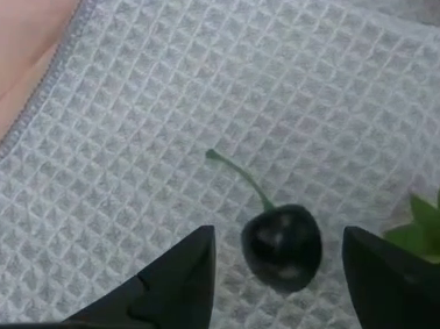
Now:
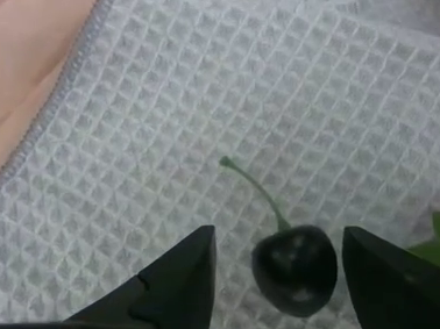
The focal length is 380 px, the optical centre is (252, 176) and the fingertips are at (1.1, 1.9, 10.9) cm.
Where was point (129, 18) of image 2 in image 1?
[121, 0]
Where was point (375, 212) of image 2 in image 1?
[356, 196]
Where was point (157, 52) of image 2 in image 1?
[148, 35]
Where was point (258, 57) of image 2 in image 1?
[248, 42]
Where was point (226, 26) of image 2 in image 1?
[216, 10]
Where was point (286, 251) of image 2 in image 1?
[273, 230]
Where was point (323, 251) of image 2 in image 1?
[308, 231]
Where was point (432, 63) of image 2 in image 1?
[417, 52]
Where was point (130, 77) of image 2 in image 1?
[122, 58]
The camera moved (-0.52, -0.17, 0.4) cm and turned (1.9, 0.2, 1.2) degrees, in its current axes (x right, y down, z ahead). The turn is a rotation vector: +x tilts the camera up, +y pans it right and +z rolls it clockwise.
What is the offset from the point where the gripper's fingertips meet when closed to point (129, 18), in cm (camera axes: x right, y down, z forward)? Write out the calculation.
Match in image 1: (121, 0)
Lens distortion: small
Without the rotation = (121, 0) rotated by (-1.9, -0.2, -1.2) degrees = (118, 18)
Disparity in x = 118 − 129 = -11 px
Pixels from centre = 118 − 252 = -134 px
Depth = (focal length × move right − pixels from centre × move ahead) ÷ disparity = (380 × (-0.52) − (-134) × 0.4) ÷ (-11) = (-197.6 − (-53.6)) ÷ (-11) = -144 ÷ (-11) = 13.1 cm
Right of the camera = (x − centre x) × depth ÷ focal length = (129 − 252) × 13.1 ÷ 380 = -4.2 cm
Down from the camera = (y − centre y) × depth ÷ focal length = (18 − 176) × 13.1 ÷ 380 = -5.4 cm
Offset = (right, down, depth) − fingertips = (-4.2, -5.4, 13.1) − (1.1, 1.9, 10.9) = (-5.3, -7.3, 2.2) cm
Between the fingers? no
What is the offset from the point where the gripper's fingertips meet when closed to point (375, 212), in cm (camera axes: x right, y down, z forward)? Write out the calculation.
Match in image 1: (356, 196)
Lens distortion: small
Without the rotation = (356, 196) rotated by (-1.9, -0.2, -1.2) degrees = (355, 206)
Disparity in x = 355 − 375 = -20 px
Pixels from centre = 355 − 252 = 103 px
Depth = (focal length × move right − pixels from centre × move ahead) ÷ disparity = (380 × (-0.52) − 103 × 0.4) ÷ (-20) = (-197.6 − 41.2) ÷ (-20) = -238.8 ÷ (-20) = 11.9 cm
Right of the camera = (x − centre x) × depth ÷ focal length = (375 − 252) × 11.9 ÷ 380 = 3.9 cm
Down from the camera = (y − centre y) × depth ÷ focal length = (212 − 176) × 11.9 ÷ 380 = 1.1 cm
Offset = (right, down, depth) − fingertips = (3.9, 1.1, 11.9) − (1.1, 1.9, 10.9) = (2.8, -0.8, 1.0) cm
Between the fingers? maybe
